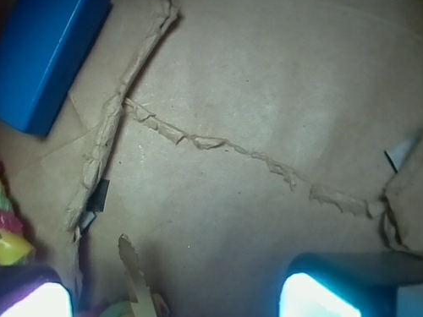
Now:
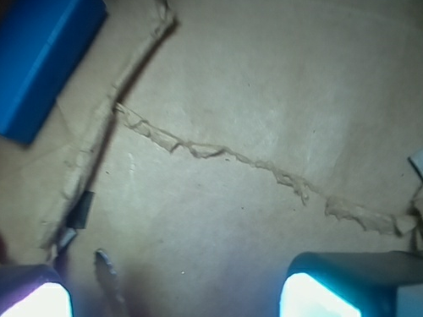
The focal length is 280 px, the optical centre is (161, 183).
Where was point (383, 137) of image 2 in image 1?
[365, 132]
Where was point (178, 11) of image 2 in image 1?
[182, 5]
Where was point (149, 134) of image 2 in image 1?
[156, 128]
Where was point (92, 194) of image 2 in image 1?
[108, 181]
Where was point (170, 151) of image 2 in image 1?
[176, 143]
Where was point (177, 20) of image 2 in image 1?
[180, 14]
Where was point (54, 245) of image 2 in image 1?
[78, 227]
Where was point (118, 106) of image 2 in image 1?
[127, 100]
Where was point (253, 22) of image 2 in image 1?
[253, 18]
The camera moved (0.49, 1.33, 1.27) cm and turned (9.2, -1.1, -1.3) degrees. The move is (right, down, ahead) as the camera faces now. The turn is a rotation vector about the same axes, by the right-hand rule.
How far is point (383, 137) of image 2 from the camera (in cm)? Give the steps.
Match in image 1: (365, 132)
Lens distortion: too large to triangulate
Estimated depth ≈ 8.2 cm
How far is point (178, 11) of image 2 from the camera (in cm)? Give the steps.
Match in image 1: (182, 5)
Lens distortion: too large to triangulate
Estimated depth ≈ 10.3 cm
